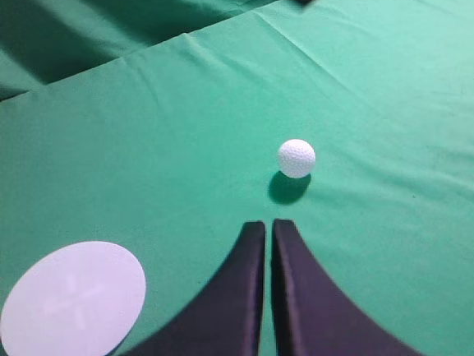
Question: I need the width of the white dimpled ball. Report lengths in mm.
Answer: Roughly 36 mm.

